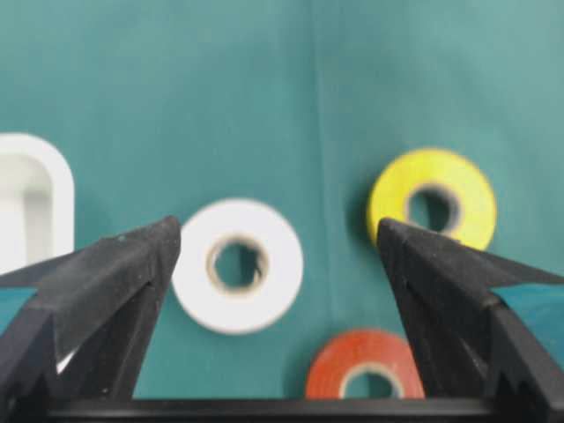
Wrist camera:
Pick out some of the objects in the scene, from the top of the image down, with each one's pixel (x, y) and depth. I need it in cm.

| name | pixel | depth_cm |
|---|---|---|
| white plastic tray | [37, 181] | 33.9 |
| yellow tape roll | [470, 196] | 33.8 |
| white tape roll | [196, 285] | 32.6 |
| red tape roll | [352, 353] | 32.3 |

